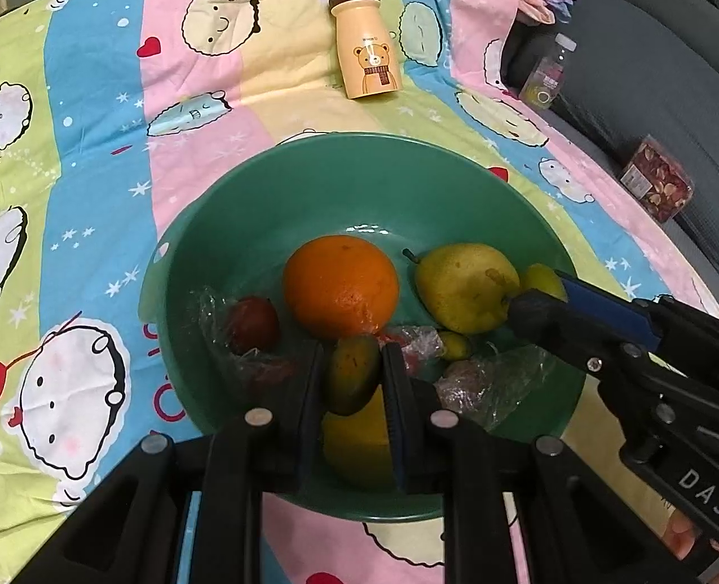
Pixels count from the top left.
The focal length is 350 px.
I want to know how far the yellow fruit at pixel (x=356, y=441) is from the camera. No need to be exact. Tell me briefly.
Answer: Looks like 0.14 m.
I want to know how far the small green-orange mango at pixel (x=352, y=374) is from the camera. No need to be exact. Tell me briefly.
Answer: Looks like 0.11 m.
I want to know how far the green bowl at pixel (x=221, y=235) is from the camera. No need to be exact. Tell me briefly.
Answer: Looks like 0.17 m.
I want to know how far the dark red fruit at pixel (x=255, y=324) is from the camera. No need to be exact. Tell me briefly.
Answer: Looks like 0.18 m.
